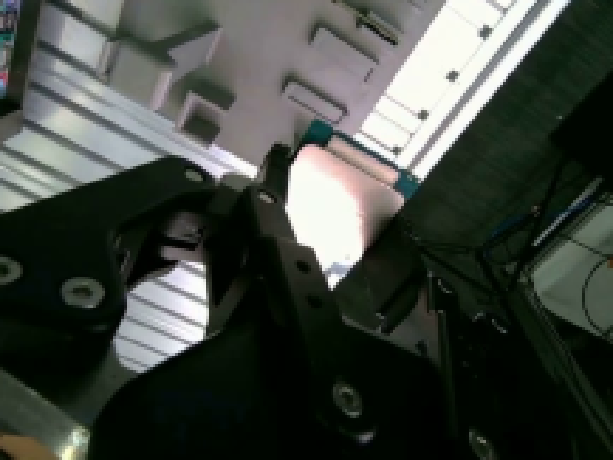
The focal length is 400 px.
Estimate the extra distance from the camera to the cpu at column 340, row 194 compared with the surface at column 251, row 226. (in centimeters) around 4.5 centimetres
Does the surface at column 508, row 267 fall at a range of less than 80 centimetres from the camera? no
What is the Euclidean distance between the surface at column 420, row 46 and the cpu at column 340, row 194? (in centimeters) around 24.7 centimetres
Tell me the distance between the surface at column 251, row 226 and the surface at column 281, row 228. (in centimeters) around 0.8 centimetres
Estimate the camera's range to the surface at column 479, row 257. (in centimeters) around 126.1 centimetres
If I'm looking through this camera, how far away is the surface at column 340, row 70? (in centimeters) around 33.3 centimetres
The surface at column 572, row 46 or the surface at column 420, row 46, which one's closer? the surface at column 420, row 46
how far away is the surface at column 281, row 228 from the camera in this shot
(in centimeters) around 9.9 centimetres
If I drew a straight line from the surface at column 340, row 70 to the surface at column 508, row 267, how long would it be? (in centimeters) around 127.2 centimetres
